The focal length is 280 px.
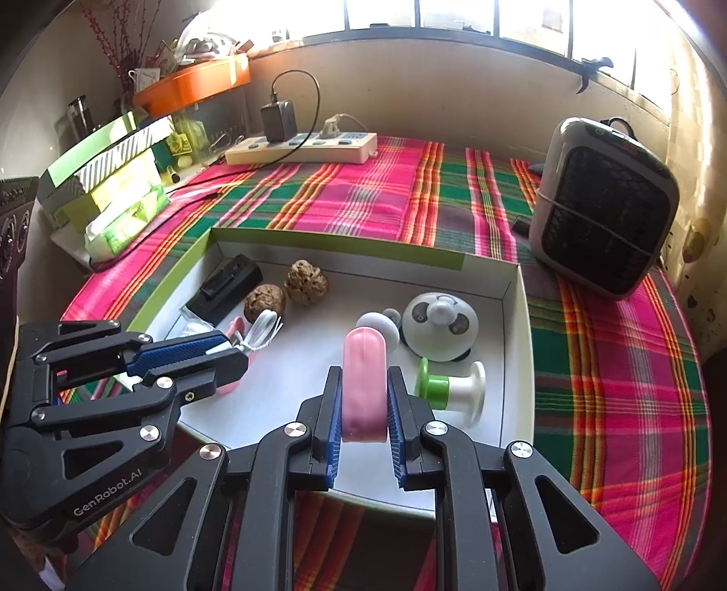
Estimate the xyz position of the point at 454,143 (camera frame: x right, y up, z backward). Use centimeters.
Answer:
(17.4, 30.1, -44.1)

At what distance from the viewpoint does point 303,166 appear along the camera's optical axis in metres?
0.354

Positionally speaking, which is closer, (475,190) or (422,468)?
(422,468)

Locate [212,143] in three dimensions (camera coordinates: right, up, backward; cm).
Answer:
(-31.4, 34.1, -45.9)

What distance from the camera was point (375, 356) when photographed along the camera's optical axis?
0.110 meters

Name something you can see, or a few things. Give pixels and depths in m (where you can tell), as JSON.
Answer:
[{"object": "green-and-white spool", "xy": [449, 393], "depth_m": 0.119}, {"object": "small grey fan heater", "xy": [603, 205]}, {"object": "pink oblong case", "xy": [363, 386], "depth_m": 0.104}, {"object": "panda toy", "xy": [440, 324], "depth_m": 0.151}]

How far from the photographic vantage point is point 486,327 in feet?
0.554

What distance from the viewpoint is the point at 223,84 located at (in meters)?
0.367

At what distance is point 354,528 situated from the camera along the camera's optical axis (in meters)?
0.103

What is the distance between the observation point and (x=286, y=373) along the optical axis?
6.23 inches

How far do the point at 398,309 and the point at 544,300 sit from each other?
116mm

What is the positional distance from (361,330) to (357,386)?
24 mm

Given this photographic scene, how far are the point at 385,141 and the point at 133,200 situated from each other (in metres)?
0.403

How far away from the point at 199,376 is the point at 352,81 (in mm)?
558

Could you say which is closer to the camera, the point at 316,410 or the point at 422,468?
the point at 422,468

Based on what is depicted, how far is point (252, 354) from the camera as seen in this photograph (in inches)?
6.57

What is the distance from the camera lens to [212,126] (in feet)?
1.431
